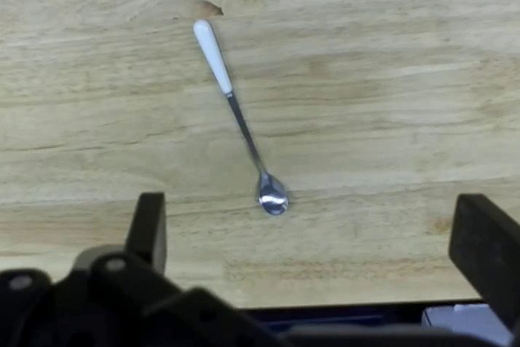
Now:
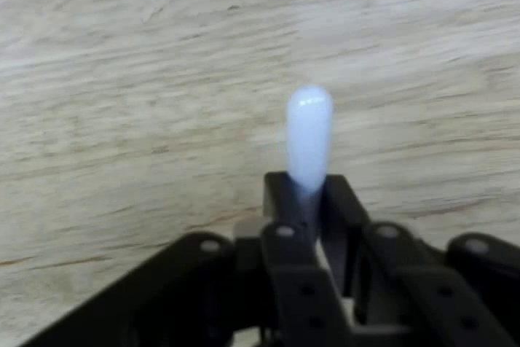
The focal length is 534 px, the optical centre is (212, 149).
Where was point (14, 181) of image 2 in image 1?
[53, 104]
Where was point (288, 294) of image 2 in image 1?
on the gripper
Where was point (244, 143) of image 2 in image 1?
[179, 92]
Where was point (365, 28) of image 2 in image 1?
[246, 35]
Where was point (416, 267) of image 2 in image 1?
on the gripper
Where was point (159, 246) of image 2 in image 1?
[132, 143]
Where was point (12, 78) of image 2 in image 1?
[51, 48]
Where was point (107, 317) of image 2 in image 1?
on the gripper
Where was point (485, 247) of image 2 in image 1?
on the gripper
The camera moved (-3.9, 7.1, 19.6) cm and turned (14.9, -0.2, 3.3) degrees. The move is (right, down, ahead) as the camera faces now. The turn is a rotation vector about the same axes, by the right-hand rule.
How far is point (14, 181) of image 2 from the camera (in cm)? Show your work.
Same point in image 1: (53, 104)
Lens distortion: small
Corrected for the turn = (53, 104) rotated by (-14.9, 0.2, -3.3) degrees = (54, 253)
Shift in y = 253 - 181 = 72 px
Pixels from centre = 253 - 149 = 104 px
Depth = (focal length * move down - pixels from centre * move ahead) / shift = (534 * 7.1 - 104 * 19.6) / 72 = (3791.4 - 2038.4) / 72 = 1753 / 72 = 24.3 cm
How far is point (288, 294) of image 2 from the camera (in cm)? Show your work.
Same point in image 1: it moves with the camera, so can't triangulate
Depth by eye ≈ 9.7 cm
